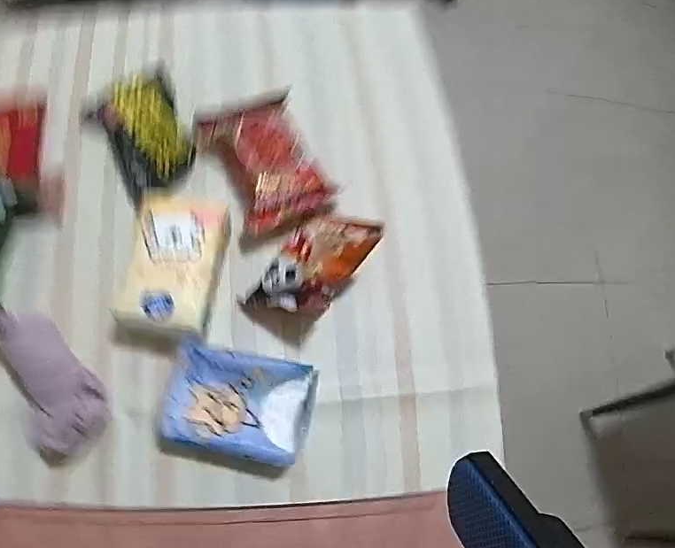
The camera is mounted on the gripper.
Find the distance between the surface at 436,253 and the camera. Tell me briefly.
Around 0.449 m.
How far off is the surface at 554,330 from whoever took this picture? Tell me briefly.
Somewhere near 1.219 m.
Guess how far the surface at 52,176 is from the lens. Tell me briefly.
Around 0.406 m.
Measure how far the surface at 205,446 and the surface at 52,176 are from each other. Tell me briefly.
Around 0.259 m.
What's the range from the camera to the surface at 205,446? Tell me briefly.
Depth: 0.353 m.
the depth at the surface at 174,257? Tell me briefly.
Maybe 0.392 m.
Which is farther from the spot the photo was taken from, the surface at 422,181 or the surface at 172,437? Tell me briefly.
The surface at 422,181 is further away.
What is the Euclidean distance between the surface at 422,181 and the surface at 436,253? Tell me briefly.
Roughly 0.064 m in a straight line.
